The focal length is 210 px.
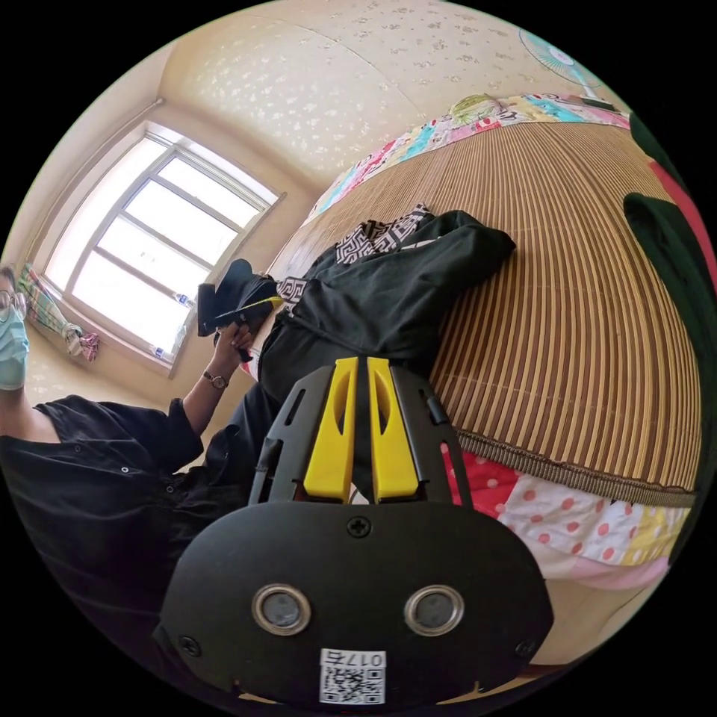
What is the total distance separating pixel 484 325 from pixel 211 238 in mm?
2599

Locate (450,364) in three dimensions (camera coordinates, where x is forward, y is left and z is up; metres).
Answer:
(0.203, -0.097, 0.003)

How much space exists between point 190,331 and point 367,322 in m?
2.12

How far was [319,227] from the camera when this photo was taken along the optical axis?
3.048 ft

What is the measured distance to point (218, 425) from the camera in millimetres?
1850

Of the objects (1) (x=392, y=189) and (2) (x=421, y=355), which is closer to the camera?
(2) (x=421, y=355)

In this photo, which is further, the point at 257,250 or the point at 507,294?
the point at 257,250

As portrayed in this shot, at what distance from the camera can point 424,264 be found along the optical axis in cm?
24.6

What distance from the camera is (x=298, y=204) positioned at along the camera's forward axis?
1876 mm

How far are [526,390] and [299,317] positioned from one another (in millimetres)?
449

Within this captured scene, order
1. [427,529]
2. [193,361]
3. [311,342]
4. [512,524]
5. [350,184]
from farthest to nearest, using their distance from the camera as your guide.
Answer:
[193,361] → [350,184] → [311,342] → [512,524] → [427,529]

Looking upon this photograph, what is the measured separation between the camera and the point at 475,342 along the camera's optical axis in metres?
0.19

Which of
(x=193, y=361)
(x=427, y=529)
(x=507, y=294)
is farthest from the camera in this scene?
(x=193, y=361)

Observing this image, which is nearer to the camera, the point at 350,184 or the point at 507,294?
the point at 507,294

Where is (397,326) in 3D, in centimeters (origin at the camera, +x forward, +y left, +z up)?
(21.5, -4.3, 4.3)

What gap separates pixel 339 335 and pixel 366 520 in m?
0.30

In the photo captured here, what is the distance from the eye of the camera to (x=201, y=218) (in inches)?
59.37

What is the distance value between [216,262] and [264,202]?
88.9 cm

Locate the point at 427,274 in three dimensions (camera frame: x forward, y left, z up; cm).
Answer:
(20.7, -7.7, 10.2)

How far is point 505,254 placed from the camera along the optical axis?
190mm

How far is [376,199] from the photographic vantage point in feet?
1.93

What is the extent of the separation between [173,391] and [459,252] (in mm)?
2413

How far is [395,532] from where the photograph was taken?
1.69 inches
